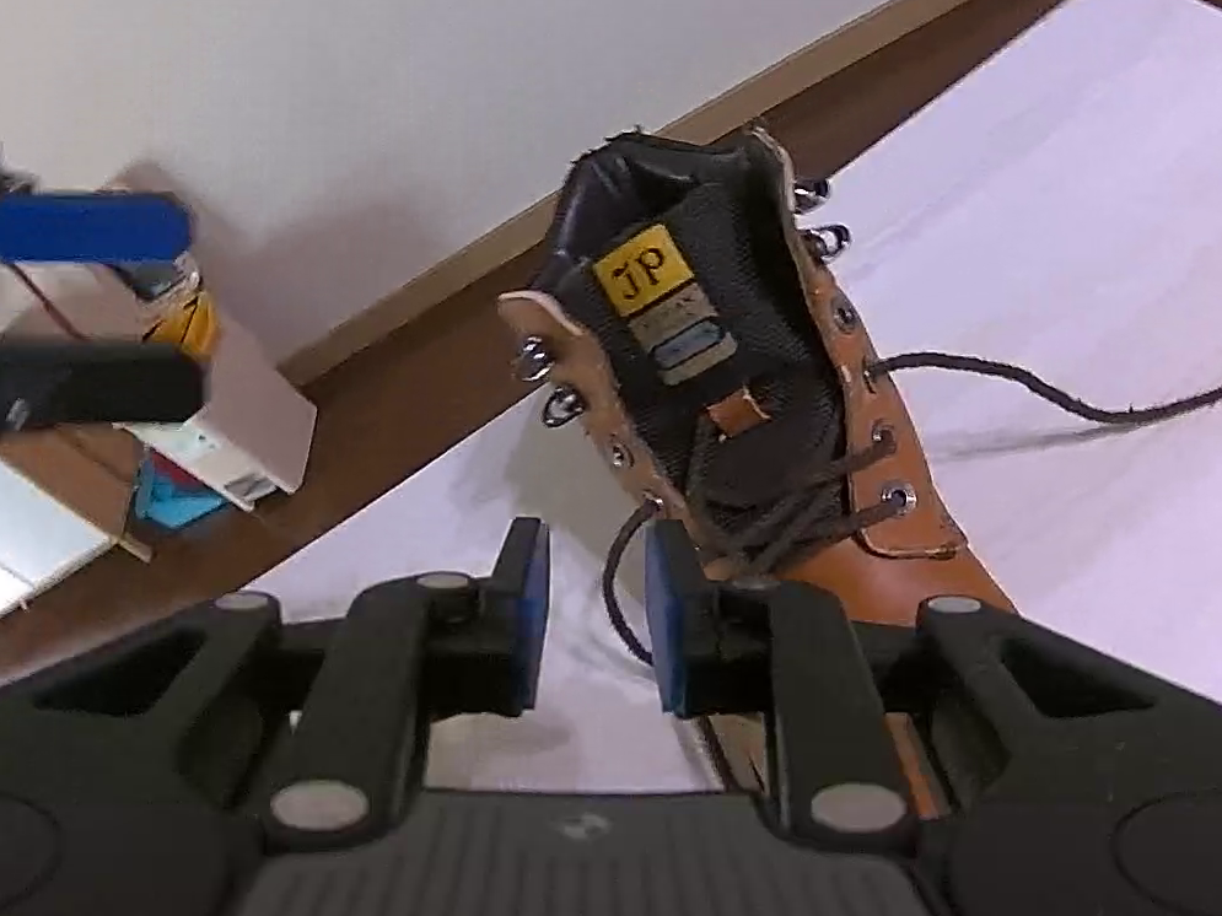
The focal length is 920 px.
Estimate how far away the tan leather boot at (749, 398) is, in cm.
27.2
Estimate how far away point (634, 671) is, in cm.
36.5
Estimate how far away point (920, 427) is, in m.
0.382
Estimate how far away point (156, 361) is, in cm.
15.8
